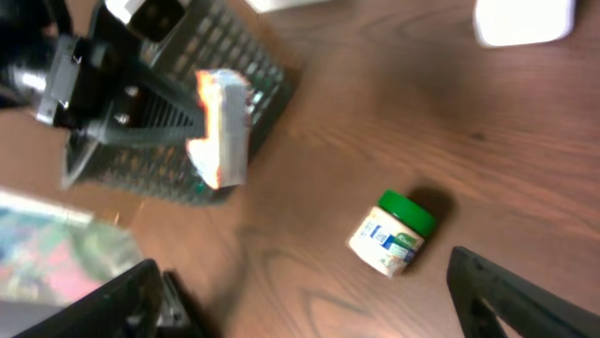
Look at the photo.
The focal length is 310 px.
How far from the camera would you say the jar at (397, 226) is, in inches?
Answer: About 12.8 in.
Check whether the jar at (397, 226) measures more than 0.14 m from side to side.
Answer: Nope.
